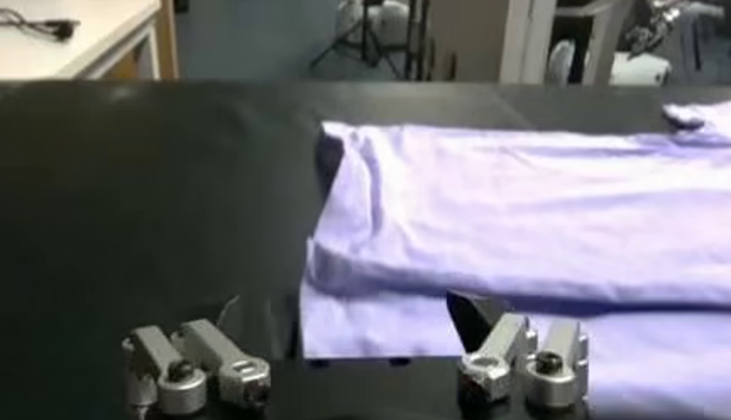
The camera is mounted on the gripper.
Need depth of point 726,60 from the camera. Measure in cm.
375.1 centimetres
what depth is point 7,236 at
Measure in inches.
13.1 inches
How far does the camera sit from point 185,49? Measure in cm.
361.2 centimetres
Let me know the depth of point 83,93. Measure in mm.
546 millimetres
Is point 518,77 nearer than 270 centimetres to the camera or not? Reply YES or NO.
YES
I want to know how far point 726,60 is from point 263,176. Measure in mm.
4249 millimetres
